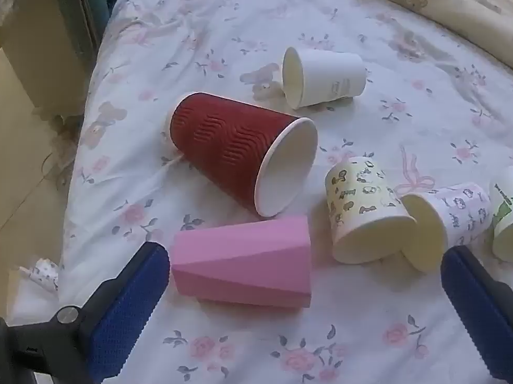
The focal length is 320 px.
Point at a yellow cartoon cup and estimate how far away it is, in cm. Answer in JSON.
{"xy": [365, 211], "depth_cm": 22.5}
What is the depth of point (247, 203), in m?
0.249
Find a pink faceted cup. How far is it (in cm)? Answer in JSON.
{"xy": [245, 263], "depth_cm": 19.5}
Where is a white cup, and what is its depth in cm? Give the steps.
Pixel: (323, 78)
Edge pixels: (324, 50), (324, 102)
Apparent size = 102 - 50 = 52 px
Physical size ~ 5.7 cm
Depth = focal length * physical size / apparent size = 320 * 5.7 / 52 = 35.1 cm
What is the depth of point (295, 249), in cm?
19.6
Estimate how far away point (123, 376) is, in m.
0.157
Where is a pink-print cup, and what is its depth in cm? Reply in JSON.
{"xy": [449, 222], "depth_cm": 22.1}
